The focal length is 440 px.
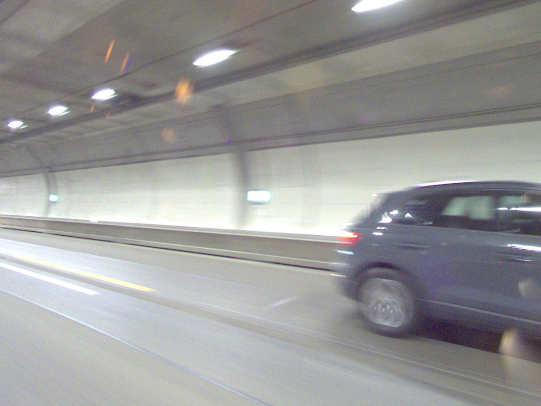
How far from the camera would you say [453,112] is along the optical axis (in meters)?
10.9

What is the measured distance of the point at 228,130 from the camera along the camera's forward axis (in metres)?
16.7

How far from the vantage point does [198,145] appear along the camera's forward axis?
18.4m

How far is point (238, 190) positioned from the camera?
17.4 meters

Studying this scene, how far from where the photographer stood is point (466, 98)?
1050cm

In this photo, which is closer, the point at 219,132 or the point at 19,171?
the point at 219,132

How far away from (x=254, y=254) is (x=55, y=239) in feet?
32.8

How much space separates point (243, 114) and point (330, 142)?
3636mm

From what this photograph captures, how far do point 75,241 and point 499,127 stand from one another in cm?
1338

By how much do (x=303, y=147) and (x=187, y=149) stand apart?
6.40m

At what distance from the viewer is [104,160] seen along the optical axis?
24.5 meters

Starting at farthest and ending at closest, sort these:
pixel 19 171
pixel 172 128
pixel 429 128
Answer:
1. pixel 19 171
2. pixel 172 128
3. pixel 429 128

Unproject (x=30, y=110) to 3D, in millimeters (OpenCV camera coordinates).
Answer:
(-9982, -3777, 18857)

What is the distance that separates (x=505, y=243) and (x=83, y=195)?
27.1m

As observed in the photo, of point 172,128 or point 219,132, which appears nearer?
point 219,132

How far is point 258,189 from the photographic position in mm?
16552

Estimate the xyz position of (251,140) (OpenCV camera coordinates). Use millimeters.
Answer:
(-660, -2252, 16187)

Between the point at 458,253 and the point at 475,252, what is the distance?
6.4 inches

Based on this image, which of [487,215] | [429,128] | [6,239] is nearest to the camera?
[487,215]

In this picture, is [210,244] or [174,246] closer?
[210,244]

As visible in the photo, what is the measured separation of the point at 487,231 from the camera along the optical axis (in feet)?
13.4

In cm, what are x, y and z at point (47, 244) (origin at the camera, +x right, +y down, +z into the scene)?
(-718, 129, 1471)

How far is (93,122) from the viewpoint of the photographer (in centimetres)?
2052
